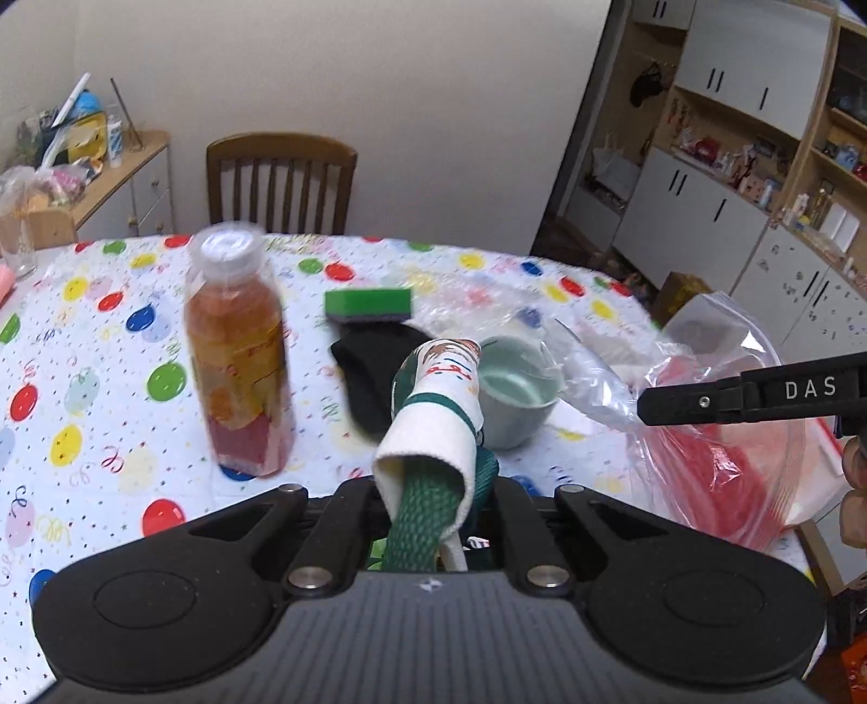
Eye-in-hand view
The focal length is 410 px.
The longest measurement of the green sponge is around 8.6 centimeters.
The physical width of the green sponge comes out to 3.1 centimeters.
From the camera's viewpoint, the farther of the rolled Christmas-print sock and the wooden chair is the wooden chair.
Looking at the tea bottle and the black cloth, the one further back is the black cloth.
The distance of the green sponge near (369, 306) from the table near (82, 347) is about 33.2 centimeters.
